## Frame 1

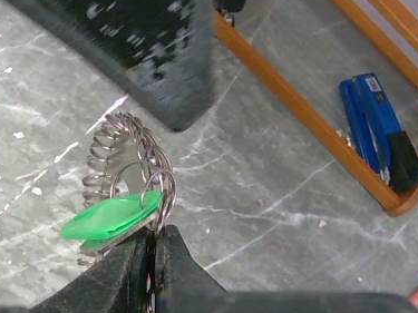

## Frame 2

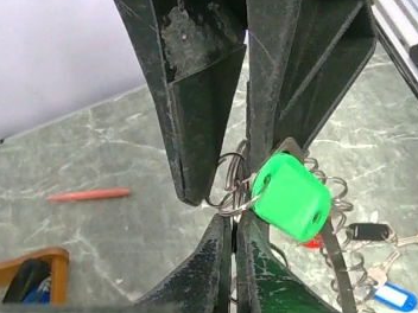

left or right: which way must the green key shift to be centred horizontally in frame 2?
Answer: left
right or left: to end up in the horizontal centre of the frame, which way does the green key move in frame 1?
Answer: right
